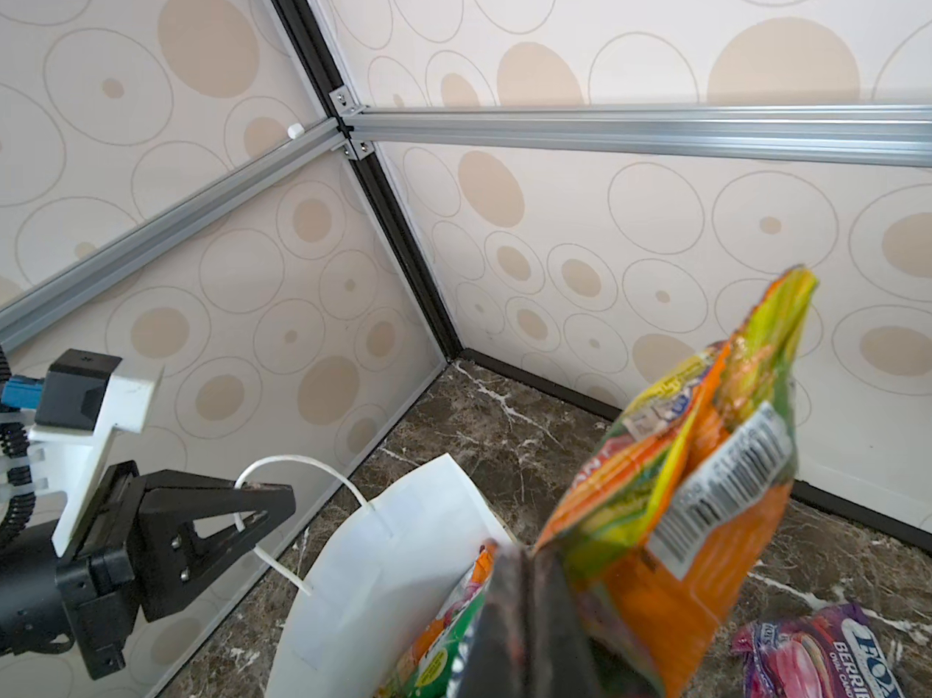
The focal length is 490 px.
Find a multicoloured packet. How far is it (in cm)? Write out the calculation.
Location: (664, 522)
Edges: (613, 610), (812, 273)
Size in the image = √((812 - 613)² + (610 - 273)²) = 391 px
Physical size ≈ 7.4 cm
Depth = focal length · physical size / size in the image = 490 · 7.4 / 391 = 9.3 cm
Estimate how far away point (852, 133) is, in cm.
33.0
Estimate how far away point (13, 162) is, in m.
0.460
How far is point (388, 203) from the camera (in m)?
0.767
